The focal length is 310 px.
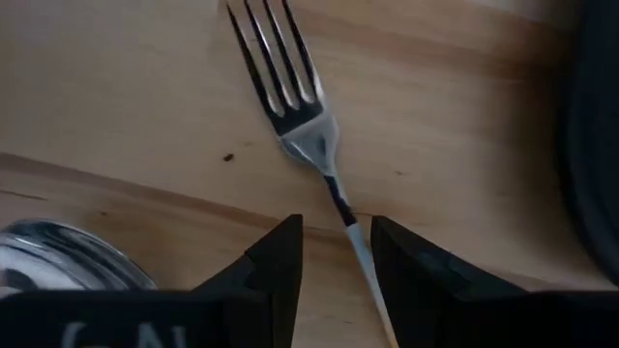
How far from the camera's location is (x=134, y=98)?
99mm

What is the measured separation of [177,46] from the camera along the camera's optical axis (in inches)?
3.89

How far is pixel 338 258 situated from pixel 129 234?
0.227 feet

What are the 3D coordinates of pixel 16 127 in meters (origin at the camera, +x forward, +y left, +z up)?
(0.097, 0.093, 0.016)

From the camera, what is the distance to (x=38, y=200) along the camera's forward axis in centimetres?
9.7

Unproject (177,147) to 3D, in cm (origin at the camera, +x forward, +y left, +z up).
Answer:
(10.1, 4.3, 1.0)

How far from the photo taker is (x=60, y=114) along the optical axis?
3.87 inches

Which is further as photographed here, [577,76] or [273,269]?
[577,76]

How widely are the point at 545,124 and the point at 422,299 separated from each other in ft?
0.274

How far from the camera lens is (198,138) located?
101mm

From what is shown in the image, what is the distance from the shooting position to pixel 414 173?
0.356ft

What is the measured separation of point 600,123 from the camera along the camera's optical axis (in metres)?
0.097

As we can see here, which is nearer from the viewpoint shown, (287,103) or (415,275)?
(415,275)

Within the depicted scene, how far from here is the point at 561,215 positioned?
0.113 meters

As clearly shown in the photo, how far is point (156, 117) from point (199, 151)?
0.018 metres

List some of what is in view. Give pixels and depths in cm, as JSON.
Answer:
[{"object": "fork", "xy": [311, 141], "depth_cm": 10.1}]

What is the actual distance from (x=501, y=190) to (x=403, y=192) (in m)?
0.036
